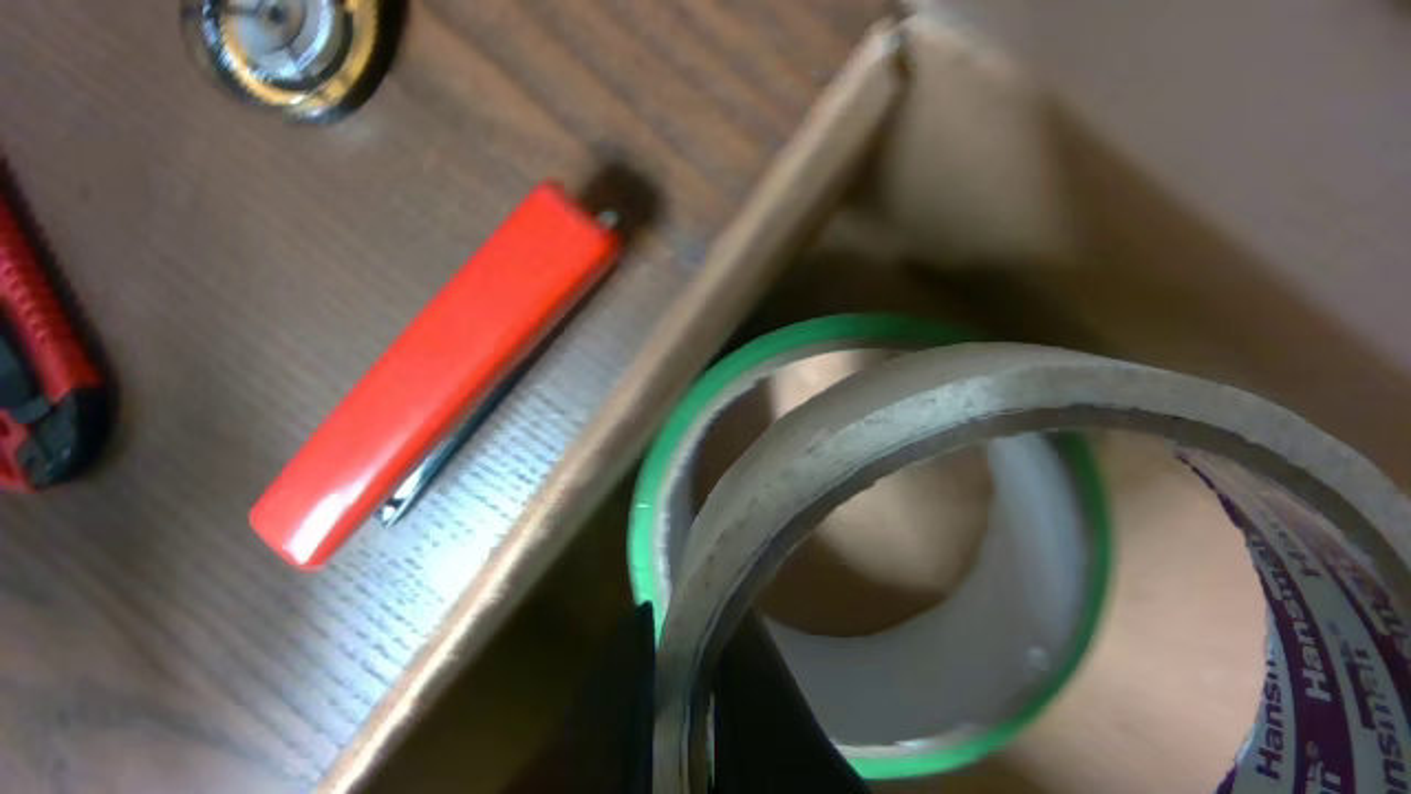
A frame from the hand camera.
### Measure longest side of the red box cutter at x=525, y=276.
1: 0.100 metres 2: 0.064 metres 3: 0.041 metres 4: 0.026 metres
1

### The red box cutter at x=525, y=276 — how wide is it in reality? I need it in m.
0.021 metres

